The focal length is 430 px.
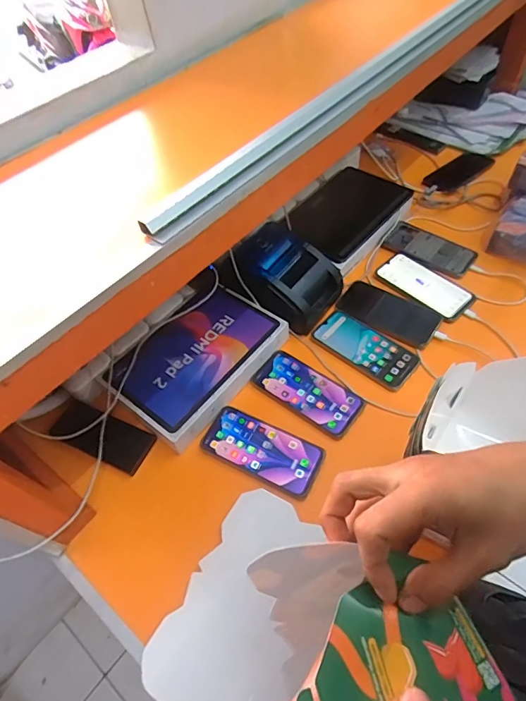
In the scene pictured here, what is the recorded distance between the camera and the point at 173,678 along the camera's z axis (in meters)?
0.448

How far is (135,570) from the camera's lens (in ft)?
1.785

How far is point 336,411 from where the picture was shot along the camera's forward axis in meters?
0.651

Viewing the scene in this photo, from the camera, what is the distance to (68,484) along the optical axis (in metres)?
0.620

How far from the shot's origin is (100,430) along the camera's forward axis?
2.090ft

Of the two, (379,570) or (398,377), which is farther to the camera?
(398,377)

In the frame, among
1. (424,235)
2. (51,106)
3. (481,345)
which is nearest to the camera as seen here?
(51,106)

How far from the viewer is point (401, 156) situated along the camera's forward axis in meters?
1.055

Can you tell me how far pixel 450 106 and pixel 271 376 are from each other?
3.001 ft

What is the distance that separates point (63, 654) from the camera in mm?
1249

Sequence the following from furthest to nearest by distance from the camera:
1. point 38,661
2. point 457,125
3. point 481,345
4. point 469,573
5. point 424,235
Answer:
1. point 38,661
2. point 457,125
3. point 424,235
4. point 481,345
5. point 469,573

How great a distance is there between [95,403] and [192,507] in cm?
24.1

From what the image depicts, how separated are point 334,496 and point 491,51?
4.048 ft

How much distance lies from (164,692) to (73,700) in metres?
1.064

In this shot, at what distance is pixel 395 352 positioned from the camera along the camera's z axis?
70.7 centimetres

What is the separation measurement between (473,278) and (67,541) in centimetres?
78.7

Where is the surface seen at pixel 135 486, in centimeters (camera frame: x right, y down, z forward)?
(-18.2, 19.4, 61.5)

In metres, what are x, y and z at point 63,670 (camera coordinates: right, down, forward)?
(-0.572, 0.915, 1.235)

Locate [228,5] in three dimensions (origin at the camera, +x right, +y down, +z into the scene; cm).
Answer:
(-6.6, -65.4, 81.8)

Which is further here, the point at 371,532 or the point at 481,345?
the point at 481,345

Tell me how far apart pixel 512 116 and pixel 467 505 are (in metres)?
1.207

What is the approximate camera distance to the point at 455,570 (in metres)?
0.230

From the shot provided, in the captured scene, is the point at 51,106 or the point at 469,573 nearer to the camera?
the point at 469,573
